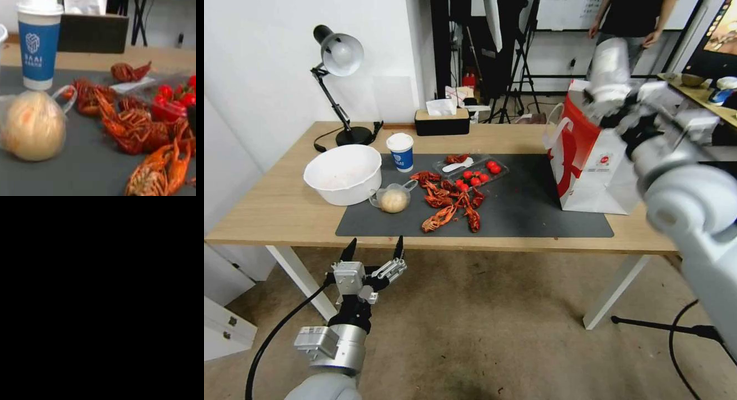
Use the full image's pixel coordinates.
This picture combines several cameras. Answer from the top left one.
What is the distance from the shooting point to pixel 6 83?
1.639 ft

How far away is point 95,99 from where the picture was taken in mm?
444

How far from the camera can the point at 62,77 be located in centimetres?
56.3

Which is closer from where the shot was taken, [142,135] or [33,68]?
[142,135]

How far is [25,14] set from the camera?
1.452 feet

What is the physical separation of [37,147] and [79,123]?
112 mm

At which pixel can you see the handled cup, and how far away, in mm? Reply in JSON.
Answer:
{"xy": [31, 124], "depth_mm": 304}

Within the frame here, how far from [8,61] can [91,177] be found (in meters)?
0.390

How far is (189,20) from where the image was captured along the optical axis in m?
3.036

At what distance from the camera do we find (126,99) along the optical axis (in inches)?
17.14

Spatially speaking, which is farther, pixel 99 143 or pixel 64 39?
pixel 64 39

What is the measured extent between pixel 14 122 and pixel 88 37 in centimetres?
46.6

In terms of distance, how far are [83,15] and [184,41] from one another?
8.458ft

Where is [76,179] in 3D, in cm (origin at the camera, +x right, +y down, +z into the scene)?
(-2.4, 6.9, 30.1)

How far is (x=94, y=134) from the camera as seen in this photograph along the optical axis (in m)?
0.387

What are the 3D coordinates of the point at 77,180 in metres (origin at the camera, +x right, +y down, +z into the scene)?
(-0.023, 0.069, 0.300)

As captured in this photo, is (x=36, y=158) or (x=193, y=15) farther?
(x=193, y=15)

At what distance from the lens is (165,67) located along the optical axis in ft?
2.357
